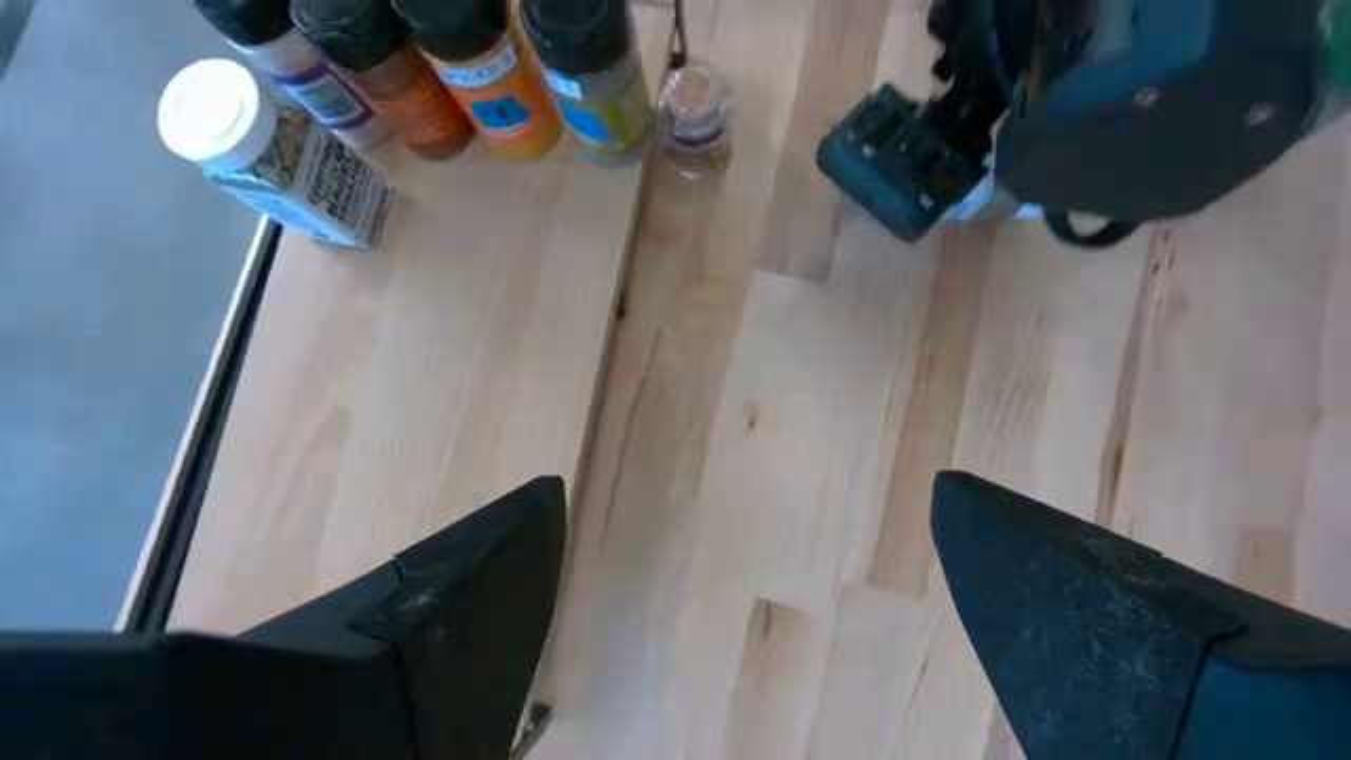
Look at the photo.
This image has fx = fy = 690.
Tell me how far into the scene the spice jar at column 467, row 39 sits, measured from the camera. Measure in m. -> 0.279 meters
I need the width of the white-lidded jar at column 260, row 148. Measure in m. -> 0.050 meters
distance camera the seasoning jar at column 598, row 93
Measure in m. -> 0.303 meters
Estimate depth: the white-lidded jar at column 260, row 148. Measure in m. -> 0.282 meters
